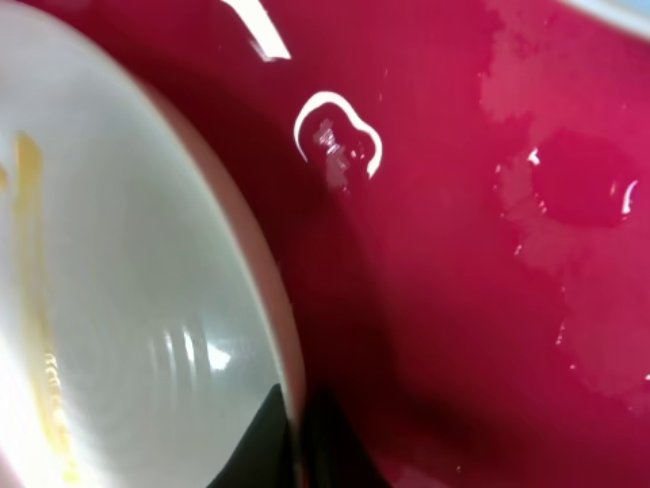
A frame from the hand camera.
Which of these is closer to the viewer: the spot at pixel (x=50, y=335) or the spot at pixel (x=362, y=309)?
the spot at pixel (x=362, y=309)
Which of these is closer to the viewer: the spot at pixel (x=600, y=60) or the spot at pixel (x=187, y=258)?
the spot at pixel (x=600, y=60)
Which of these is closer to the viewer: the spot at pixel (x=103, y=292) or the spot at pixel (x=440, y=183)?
the spot at pixel (x=440, y=183)
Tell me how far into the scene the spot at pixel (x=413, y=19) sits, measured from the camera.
~77 mm
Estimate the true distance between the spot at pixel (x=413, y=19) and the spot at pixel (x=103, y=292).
~101 mm
